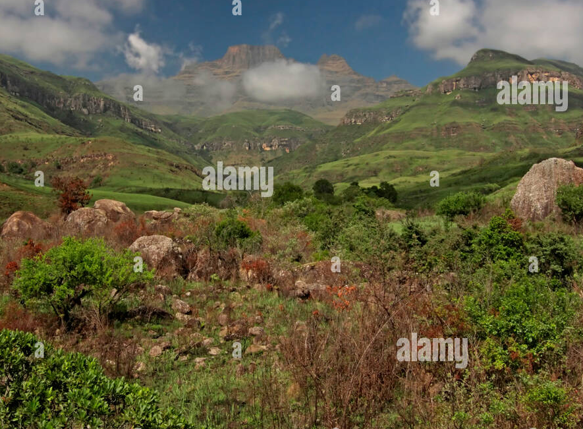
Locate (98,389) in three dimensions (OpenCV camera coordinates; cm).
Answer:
(-171, 155, 341)

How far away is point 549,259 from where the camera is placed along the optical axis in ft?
43.4

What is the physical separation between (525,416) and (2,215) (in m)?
39.9

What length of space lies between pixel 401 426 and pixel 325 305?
5737 mm

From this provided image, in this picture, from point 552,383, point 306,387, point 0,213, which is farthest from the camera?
point 0,213

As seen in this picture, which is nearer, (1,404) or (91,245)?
(1,404)

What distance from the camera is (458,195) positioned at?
29271 millimetres

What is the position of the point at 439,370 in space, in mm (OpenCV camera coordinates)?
(2298, 2479, 6864)

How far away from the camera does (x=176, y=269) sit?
14.6 meters

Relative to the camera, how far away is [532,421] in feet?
17.1

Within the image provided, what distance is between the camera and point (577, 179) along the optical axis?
25.6 meters

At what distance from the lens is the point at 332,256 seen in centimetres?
1740

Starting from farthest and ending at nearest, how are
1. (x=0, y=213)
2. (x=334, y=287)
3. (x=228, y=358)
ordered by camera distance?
(x=0, y=213), (x=334, y=287), (x=228, y=358)

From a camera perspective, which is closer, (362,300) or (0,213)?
(362,300)

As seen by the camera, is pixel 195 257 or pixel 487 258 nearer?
pixel 487 258

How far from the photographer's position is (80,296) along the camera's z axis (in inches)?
370

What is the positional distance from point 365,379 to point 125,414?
12.5 feet

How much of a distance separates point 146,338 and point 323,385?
487cm

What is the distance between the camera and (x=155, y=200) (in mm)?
70380

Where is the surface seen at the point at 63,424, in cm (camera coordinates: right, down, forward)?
(-194, 178, 325)

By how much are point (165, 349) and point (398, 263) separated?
27.0ft

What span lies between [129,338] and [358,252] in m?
9.98

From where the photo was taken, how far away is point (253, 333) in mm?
9437
